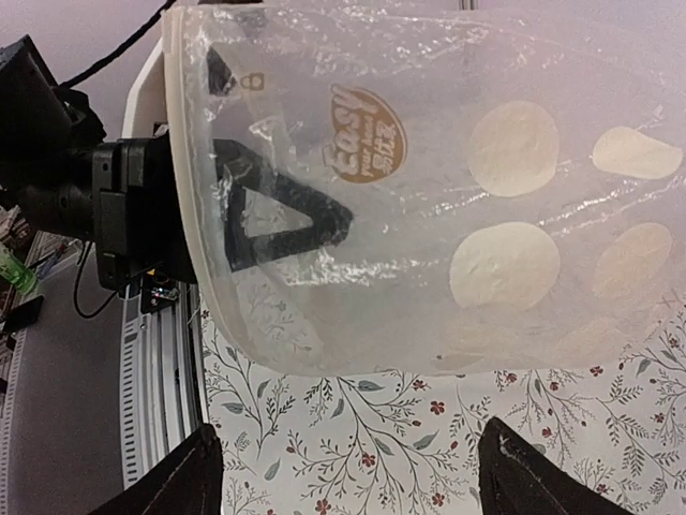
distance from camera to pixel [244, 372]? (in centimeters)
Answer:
Looks like 45.5 cm.
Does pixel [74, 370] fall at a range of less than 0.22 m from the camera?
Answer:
nope
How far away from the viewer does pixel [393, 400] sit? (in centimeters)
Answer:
Estimated at 39.4 cm.
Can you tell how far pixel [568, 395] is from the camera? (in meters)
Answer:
0.343 m or so.
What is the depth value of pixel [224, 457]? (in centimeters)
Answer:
38.4 cm from the camera.
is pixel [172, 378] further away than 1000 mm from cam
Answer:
nope
